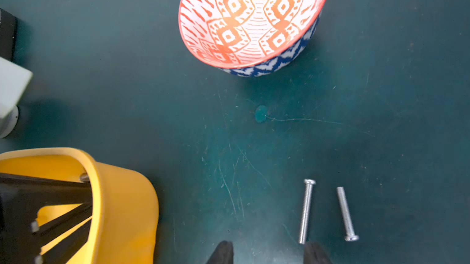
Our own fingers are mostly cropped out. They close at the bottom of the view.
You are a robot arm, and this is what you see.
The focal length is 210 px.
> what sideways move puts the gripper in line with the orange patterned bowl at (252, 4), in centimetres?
1.1 cm left to line up with the orange patterned bowl at (252, 4).
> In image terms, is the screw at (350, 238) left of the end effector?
No.
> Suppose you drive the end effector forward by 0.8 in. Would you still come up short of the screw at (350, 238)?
Yes.
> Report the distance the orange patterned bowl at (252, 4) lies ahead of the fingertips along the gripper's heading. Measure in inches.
About 6.7 in.
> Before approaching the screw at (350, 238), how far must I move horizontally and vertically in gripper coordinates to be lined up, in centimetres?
In the gripper frame, pointing the fingers straight at the screw at (350, 238) calls for a shift of 5.9 cm right and 3.1 cm down.
